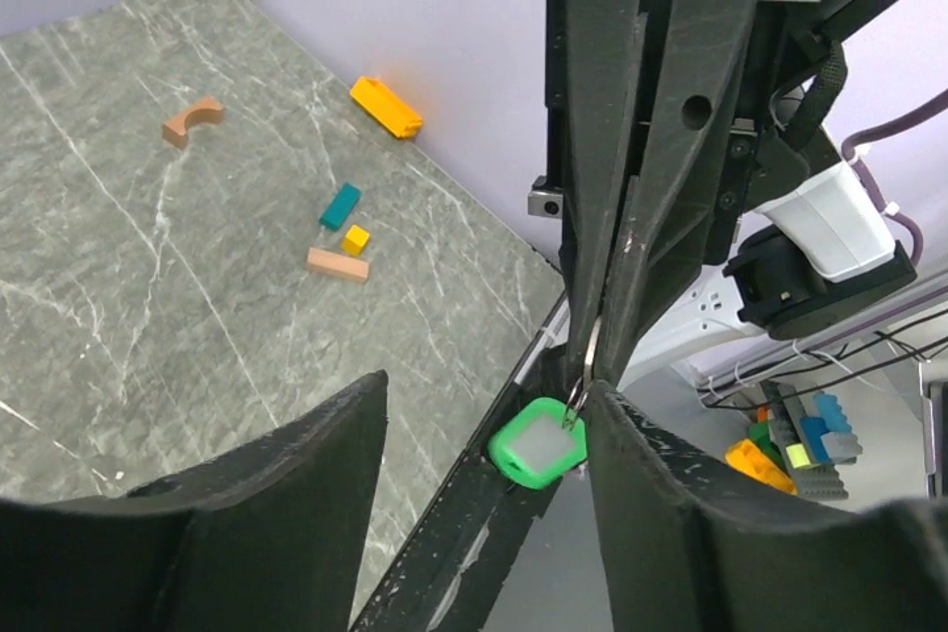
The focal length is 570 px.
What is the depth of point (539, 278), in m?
0.891
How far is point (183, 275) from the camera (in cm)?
61.5
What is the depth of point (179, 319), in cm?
59.4
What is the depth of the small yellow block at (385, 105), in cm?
81.5
